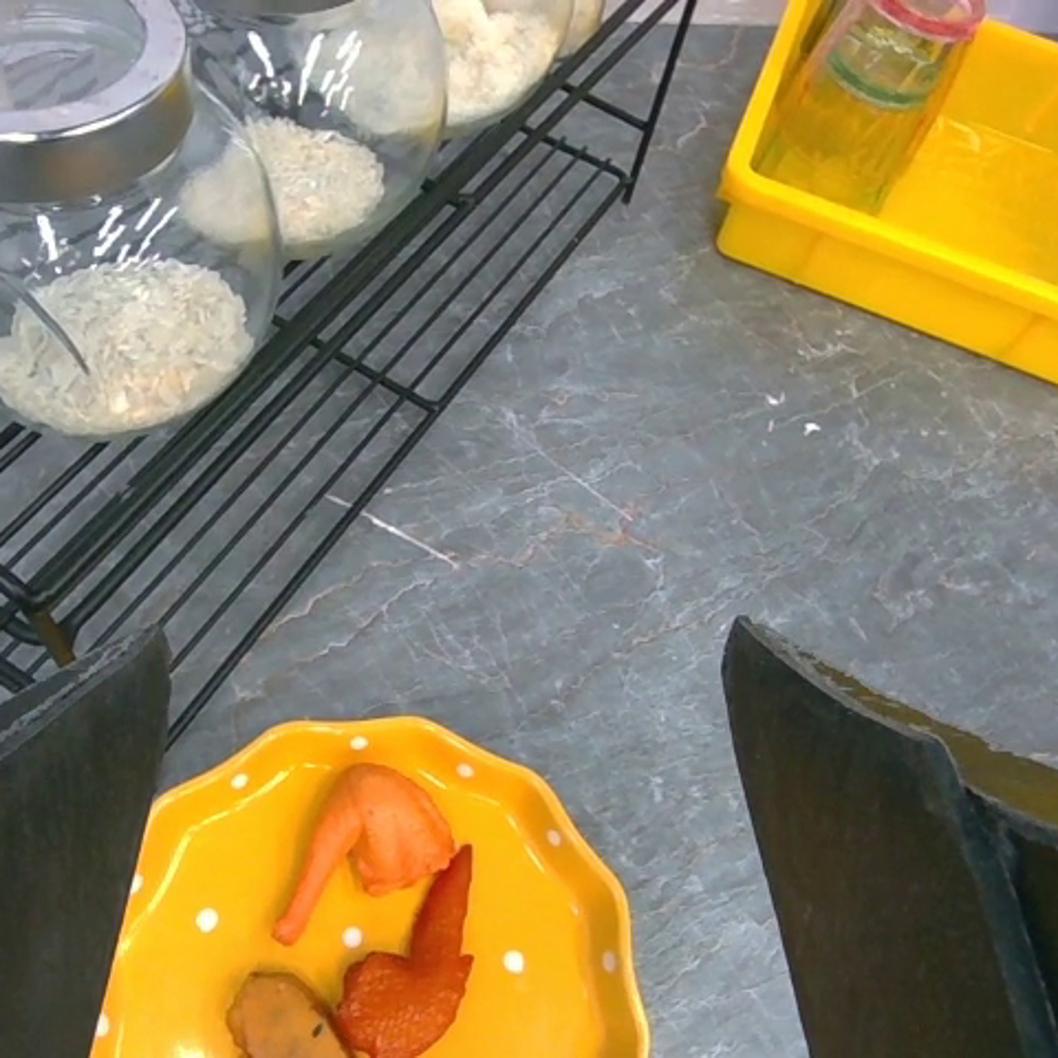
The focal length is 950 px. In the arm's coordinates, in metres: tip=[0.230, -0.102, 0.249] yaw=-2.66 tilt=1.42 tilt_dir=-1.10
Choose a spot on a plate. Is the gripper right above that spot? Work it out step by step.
Plate: pixel (395, 926)
Spot straight below the gripper: (377, 909)
Gap right in the image ≈ 0.006 m
Gap up in the image ≈ -0.006 m
Image right, in the arm's axes = (cos(yaw), sin(yaw)) = (cos(-2.66), sin(-2.66)) = (-0.886, -0.463)
Image up, in the arm's axes = (-sin(yaw), cos(yaw)) = (0.463, -0.886)
Move = gap right × image right + gap up × image up = 0.006 × (-0.886, -0.463) + (-0.006) × (0.463, -0.886) = (-0.008, 0.003) m
Goal = tip + move = (0.230, -0.102) + (-0.008, 0.003) = (0.222, -0.099) m
Length of the move = √((-0.008)² + 0.003²) = 0.009 m
Lined up (within 0.02 m)? 0.009 < 0.02, so yes
